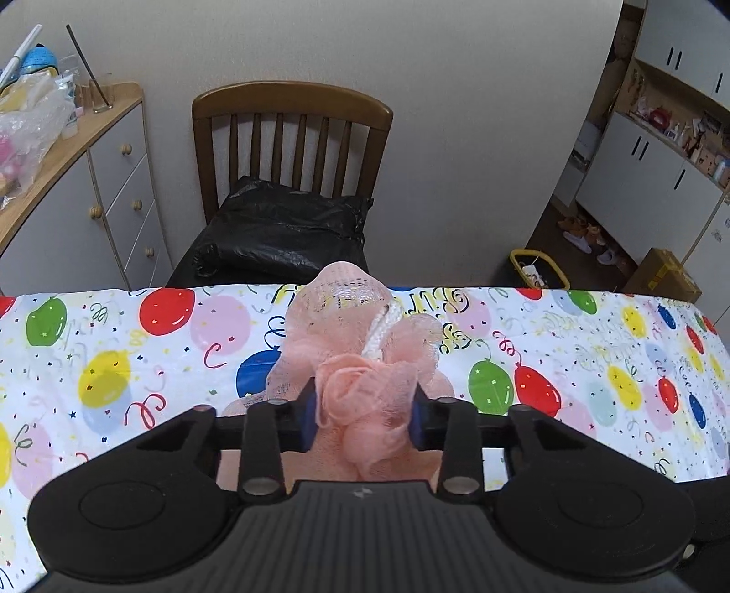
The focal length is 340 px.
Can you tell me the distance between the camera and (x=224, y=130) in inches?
26.63

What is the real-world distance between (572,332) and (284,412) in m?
0.277

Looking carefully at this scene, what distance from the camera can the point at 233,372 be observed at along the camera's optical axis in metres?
0.194

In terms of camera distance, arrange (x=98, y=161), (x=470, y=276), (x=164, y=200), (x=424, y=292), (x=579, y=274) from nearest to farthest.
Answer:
1. (x=424, y=292)
2. (x=98, y=161)
3. (x=164, y=200)
4. (x=470, y=276)
5. (x=579, y=274)

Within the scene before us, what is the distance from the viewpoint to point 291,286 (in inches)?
9.83

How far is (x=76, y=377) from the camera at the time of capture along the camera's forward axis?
0.162 metres

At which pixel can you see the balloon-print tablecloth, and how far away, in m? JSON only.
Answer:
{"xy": [137, 365], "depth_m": 0.181}

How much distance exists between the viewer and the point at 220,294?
0.764 ft

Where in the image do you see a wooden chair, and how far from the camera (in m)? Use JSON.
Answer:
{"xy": [293, 100], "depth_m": 0.645}

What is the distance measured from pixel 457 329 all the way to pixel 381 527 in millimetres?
214

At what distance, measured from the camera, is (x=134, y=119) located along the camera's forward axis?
527 mm

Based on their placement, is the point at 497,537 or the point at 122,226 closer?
the point at 497,537

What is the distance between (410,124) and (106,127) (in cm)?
70.4

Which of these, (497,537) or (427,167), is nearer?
(497,537)

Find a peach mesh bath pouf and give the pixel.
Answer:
(359, 347)

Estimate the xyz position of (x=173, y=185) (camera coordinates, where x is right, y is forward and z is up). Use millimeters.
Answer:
(-485, 751, 305)

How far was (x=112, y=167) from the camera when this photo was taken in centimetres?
46.6

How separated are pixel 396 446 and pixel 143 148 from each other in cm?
82.1

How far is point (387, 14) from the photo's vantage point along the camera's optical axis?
0.557 m

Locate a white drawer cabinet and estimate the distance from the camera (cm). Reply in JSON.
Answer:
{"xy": [92, 197], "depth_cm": 40.2}

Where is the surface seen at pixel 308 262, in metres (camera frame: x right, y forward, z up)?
(-0.099, 0.634, 0.077)

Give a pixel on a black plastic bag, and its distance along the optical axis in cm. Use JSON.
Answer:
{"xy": [283, 233], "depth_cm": 67.2}
